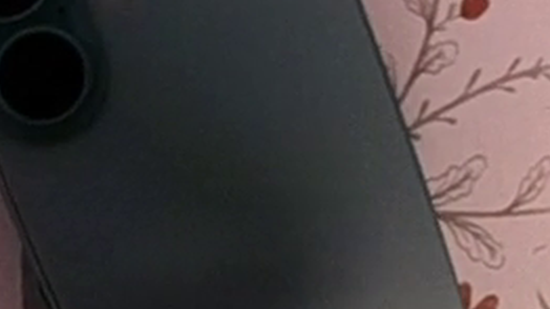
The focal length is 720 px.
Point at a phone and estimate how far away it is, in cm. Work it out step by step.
Pixel: (171, 64)
Opposite edges: (46, 290), (410, 149)
Span in pixels = √((410 − 46)² + (290 − 149)²) = 390 px
Actual span ≈ 7.0 cm
Distance = focal length × actual span / span in pixels = 720 × 7.0 / 390 = 12.9 cm
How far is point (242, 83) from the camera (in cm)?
12.4
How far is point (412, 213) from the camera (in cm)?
13.1
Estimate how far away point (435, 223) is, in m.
0.132
